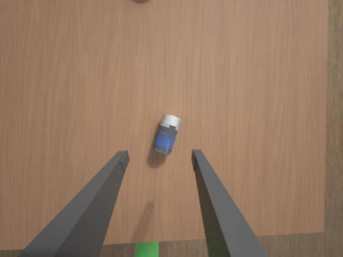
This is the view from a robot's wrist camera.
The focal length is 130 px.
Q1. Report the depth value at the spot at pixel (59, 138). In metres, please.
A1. 0.174

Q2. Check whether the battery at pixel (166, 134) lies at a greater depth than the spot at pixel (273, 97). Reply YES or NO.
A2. NO

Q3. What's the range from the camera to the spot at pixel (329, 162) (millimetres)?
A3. 1144

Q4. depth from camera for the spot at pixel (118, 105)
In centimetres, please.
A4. 18.2

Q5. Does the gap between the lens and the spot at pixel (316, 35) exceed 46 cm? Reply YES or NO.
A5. NO

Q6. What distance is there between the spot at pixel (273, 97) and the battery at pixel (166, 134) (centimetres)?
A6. 18.8

